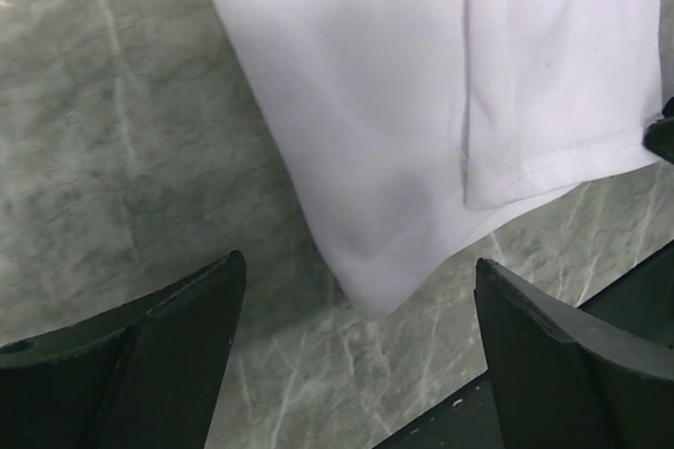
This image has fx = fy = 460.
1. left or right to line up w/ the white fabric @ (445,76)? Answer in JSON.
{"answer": "right"}
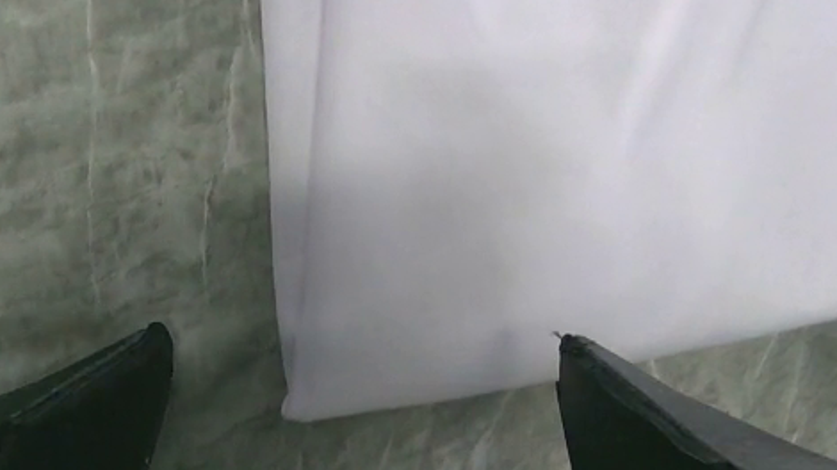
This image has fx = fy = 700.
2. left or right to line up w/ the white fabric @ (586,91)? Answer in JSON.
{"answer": "right"}
